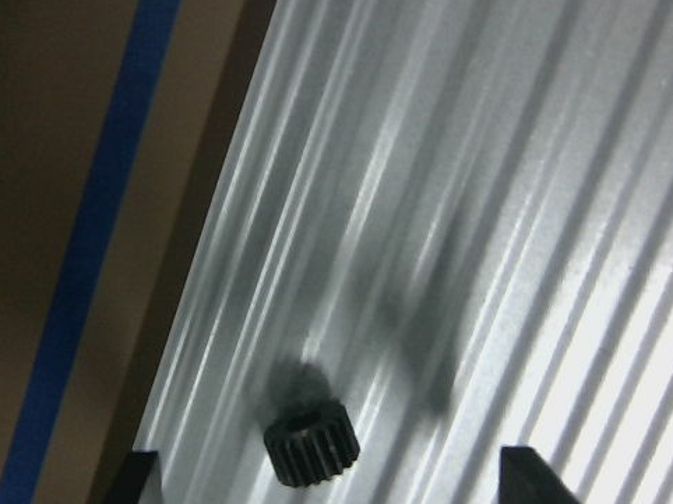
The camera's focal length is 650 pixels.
Q1. Can you tell me the distance from the gripper's fingers to the small black toothed bearing gear?
A1. 0.013 m

